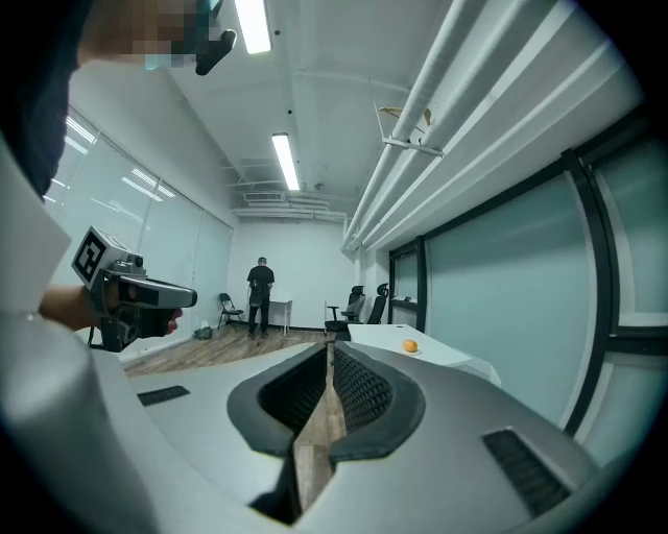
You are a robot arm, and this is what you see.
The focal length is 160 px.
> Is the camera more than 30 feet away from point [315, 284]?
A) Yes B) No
B)
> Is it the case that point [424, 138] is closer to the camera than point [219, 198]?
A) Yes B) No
A)
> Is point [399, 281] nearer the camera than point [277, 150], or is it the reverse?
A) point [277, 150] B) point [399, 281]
A)
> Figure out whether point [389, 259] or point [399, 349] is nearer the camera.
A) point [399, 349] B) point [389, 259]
A)
